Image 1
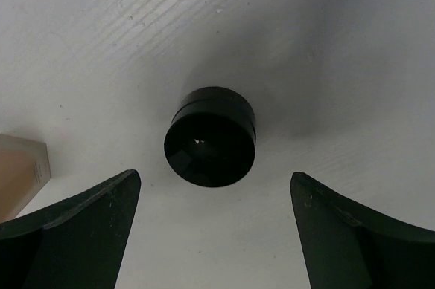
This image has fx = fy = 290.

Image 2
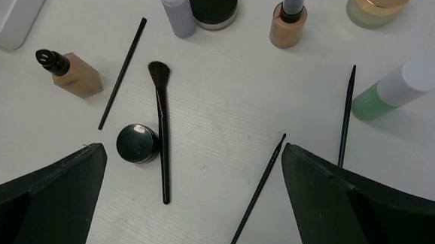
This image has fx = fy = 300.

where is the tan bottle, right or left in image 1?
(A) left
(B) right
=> A
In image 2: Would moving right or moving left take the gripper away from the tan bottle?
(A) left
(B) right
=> B
